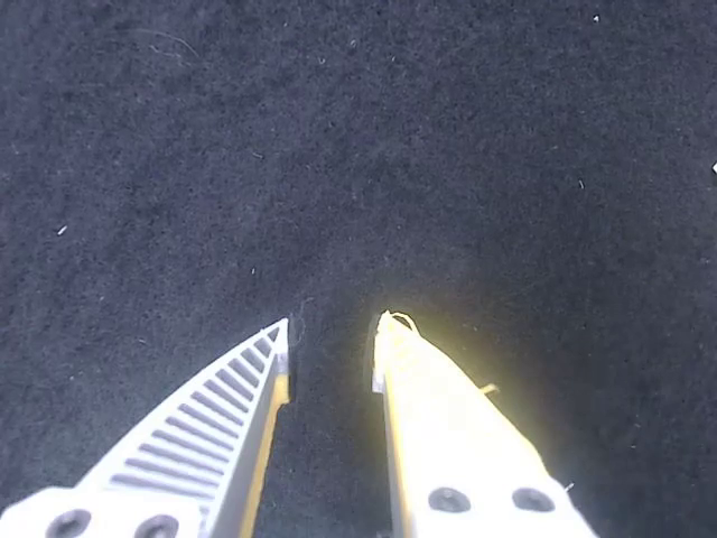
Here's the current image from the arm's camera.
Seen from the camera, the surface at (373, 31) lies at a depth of 165 millimetres.
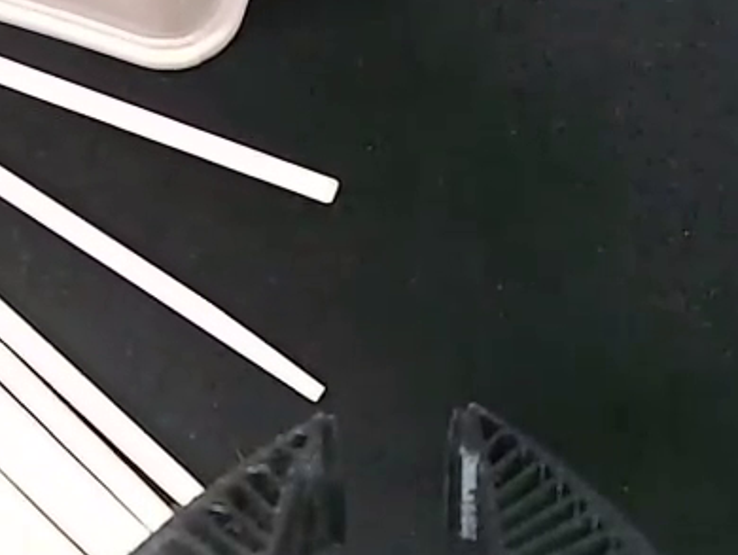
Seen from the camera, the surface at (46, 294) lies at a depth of 190 millimetres.
